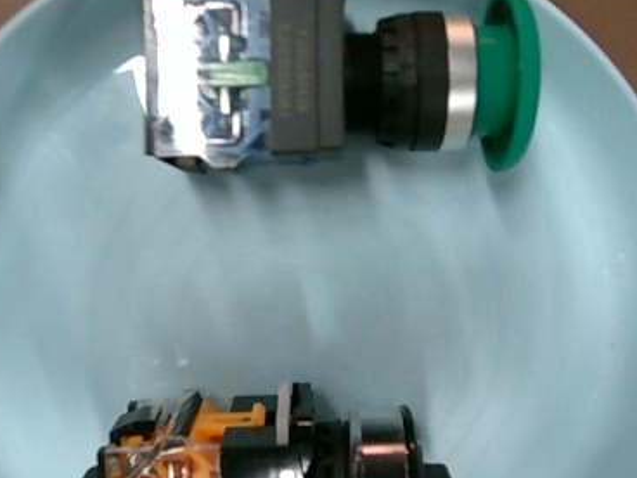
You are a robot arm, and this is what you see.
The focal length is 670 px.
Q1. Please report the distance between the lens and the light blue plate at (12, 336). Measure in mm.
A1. I'd say 163 mm.

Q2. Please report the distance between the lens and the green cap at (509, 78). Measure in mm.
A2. The depth is 137 mm.

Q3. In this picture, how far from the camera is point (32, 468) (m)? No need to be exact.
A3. 0.17 m, roughly.

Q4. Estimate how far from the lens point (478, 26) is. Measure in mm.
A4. Point (478, 26) sits about 141 mm away.

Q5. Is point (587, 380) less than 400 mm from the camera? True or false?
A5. true

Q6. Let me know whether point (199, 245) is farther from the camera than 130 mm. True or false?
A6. true

